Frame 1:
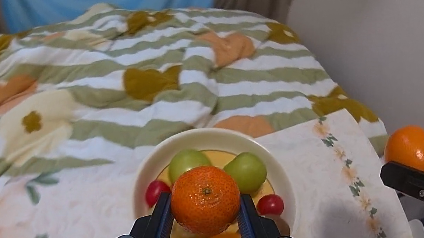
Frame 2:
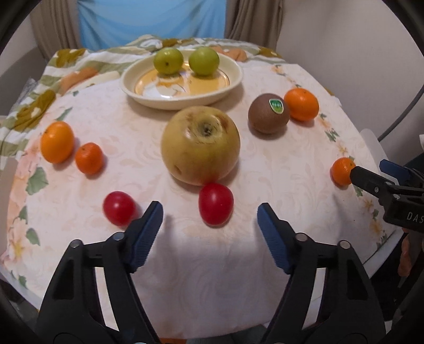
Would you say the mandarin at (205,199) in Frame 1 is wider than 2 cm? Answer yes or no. Yes
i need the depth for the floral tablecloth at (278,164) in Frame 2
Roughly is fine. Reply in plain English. The camera is 18 cm from the floral tablecloth at (278,164) in Frame 2.
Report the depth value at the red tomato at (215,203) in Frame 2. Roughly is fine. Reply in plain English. The camera is 12 cm from the red tomato at (215,203) in Frame 2.
